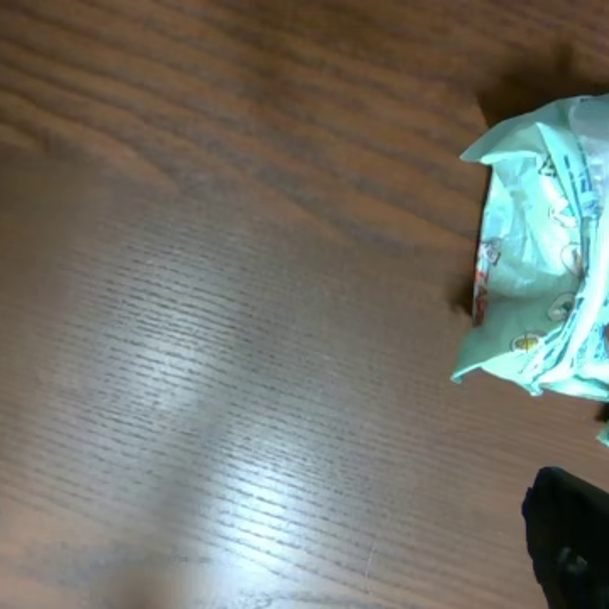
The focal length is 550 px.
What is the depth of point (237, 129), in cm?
22.5
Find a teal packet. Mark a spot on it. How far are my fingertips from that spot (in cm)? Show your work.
Where the fingertips would meet: pixel (250, 500), depth: about 9.5 cm
Teal packet: pixel (574, 154), depth: about 18.2 cm
Forward = object depth - fingertip depth = 18.2 - 9.5 = 8.7 cm
Right of the fingertips: about 10.7 cm
Down from the fingertips: about -8.4 cm
Total distance = sqrt(forward^2 + right^2 + down^2) = sqrt(8.7^2 + 10.7^2 + (-8.4)^2) = 16.1 cm
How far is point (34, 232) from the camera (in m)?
0.244
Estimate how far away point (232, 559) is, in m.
0.289
